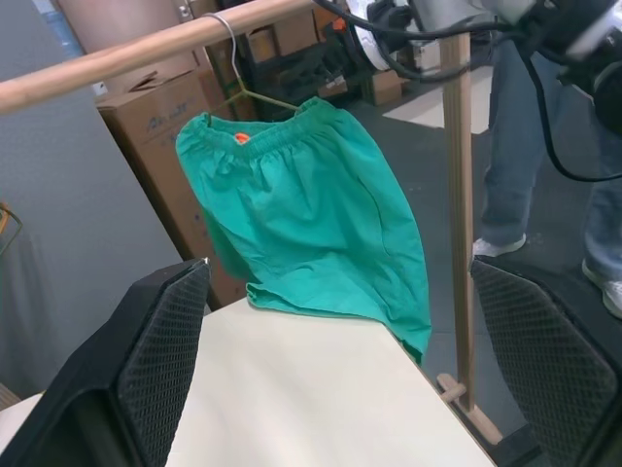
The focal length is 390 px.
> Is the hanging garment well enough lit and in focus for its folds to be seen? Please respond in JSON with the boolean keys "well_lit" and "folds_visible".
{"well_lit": true, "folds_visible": true}
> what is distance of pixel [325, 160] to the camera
0.473 m.
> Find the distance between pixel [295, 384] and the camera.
0.386 m.
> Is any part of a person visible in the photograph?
Yes, a person's legs are visible in the background.
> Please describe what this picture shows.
A pair of green shorts hangs from a hanger on a wooden rail above a white surface, with cardboard boxes and a person's legs in the background and dark gripper fingers at the edges of the view.
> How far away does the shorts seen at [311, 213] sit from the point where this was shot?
0.498 m.
